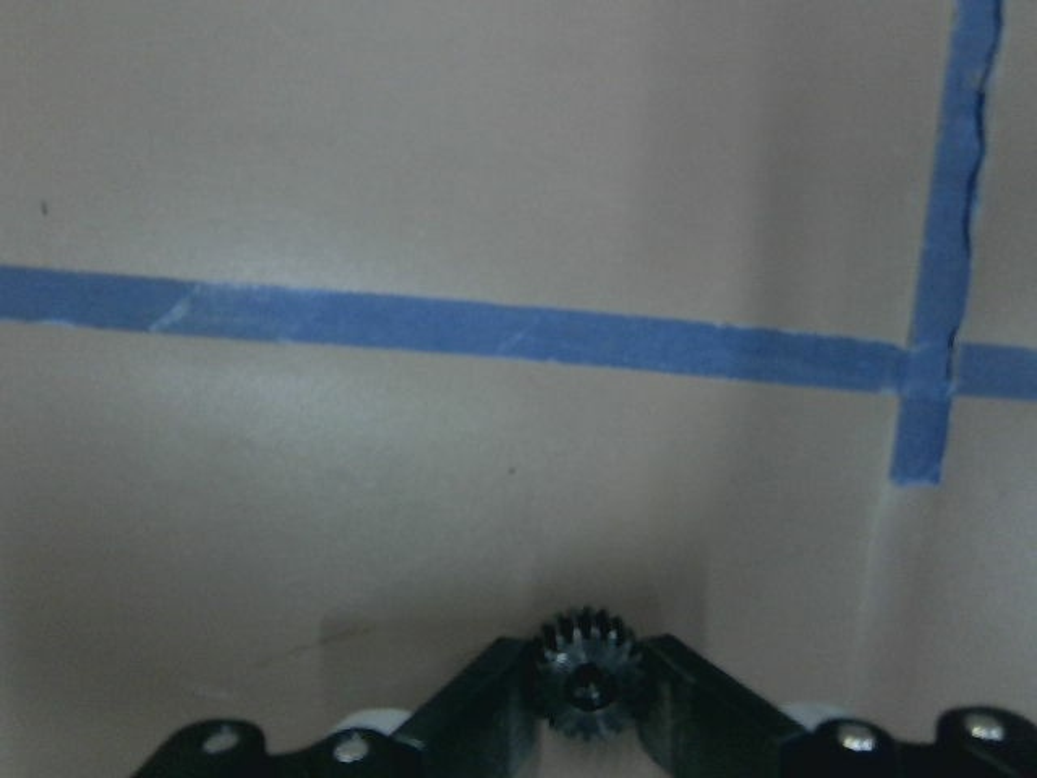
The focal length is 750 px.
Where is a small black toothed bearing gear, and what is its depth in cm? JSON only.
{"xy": [588, 657], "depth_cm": 13.6}
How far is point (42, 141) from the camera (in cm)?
13.4
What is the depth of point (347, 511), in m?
0.143
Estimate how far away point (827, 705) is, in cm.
14.9
